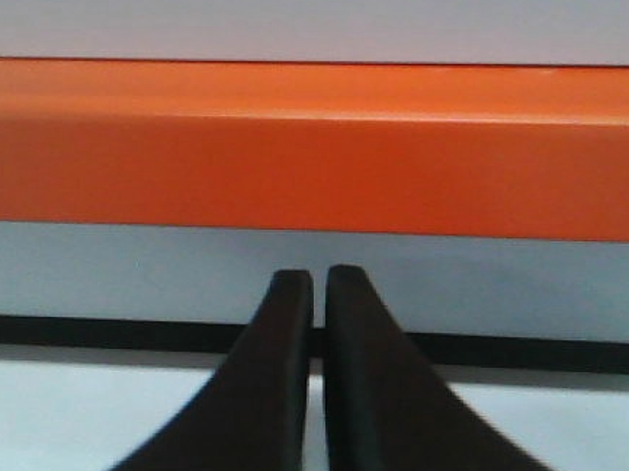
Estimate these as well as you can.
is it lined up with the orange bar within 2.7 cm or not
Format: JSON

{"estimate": false}

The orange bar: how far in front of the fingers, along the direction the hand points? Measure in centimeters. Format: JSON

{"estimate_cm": 1.0}

